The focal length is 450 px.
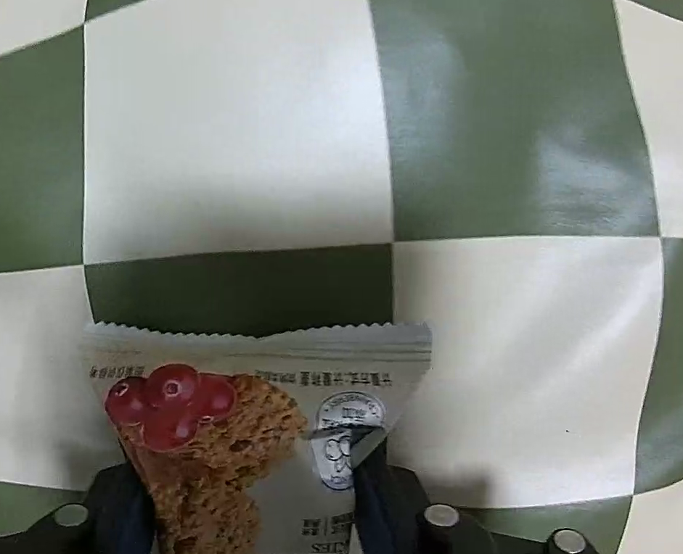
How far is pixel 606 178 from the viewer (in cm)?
10.6

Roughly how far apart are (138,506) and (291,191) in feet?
0.26

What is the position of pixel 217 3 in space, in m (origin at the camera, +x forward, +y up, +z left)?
(0.103, 0.076, 0.030)

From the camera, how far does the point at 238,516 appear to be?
87 mm

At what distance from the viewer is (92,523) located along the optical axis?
6.6 centimetres

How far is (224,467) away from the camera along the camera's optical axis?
86 millimetres

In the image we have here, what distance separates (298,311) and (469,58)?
0.260ft

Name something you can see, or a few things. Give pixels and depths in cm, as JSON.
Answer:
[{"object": "grey cranberry oat cookie packet", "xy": [244, 468], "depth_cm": 8.7}]

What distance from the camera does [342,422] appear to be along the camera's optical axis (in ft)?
0.30

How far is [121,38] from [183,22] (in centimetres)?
1.9

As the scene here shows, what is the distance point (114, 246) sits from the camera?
10.6 centimetres

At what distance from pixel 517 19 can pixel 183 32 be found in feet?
0.30

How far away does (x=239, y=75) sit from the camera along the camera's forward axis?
10.4cm

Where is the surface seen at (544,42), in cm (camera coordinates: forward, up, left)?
(10.4, 6.5, -5.9)

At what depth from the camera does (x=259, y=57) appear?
10.4 cm
